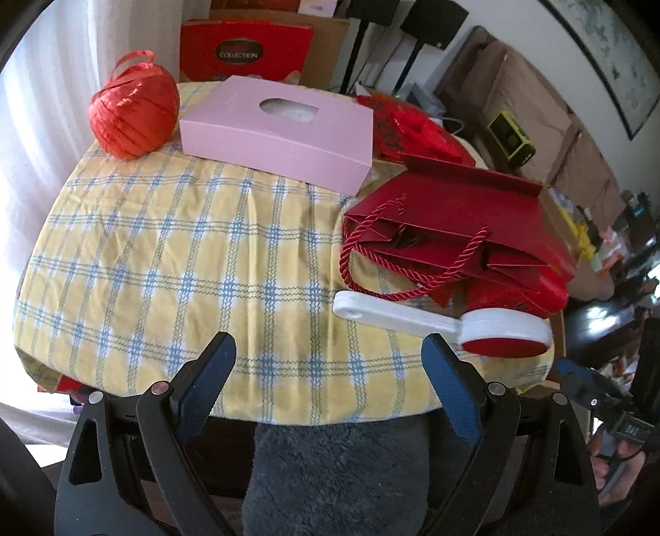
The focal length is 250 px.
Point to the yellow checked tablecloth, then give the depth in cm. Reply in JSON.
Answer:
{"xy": [165, 268], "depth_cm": 14.8}

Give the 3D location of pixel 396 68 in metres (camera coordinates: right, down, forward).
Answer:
(0.284, -0.823, 0.805)

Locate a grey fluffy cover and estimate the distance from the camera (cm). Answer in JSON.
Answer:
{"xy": [330, 474], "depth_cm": 14.3}

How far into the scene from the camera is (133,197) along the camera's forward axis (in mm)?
165

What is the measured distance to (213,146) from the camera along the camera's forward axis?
0.188m

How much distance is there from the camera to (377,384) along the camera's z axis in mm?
149

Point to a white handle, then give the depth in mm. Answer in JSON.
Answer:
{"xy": [454, 326], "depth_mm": 161}

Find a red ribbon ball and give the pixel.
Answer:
(134,105)

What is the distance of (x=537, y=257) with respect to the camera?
0.351 ft

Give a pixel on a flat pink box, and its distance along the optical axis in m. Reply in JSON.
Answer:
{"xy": [281, 132], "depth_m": 0.184}

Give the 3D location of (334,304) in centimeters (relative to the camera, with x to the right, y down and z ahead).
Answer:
(0.4, 2.5, 15.9)

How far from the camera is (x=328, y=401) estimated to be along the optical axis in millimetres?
138

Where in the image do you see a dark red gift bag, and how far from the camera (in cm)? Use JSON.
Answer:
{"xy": [446, 231], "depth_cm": 13.8}

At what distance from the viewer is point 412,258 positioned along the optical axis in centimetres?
16.6

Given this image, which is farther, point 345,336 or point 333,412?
point 345,336

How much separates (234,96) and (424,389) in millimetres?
302

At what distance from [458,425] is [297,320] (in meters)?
0.112

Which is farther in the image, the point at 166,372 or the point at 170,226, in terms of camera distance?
the point at 170,226

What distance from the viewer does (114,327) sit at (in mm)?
120

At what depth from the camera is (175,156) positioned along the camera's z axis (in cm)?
19.4

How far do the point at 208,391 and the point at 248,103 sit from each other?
23.1cm

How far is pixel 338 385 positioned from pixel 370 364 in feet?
0.084

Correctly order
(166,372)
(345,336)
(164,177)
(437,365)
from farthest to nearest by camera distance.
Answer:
(164,177) > (345,336) > (166,372) > (437,365)
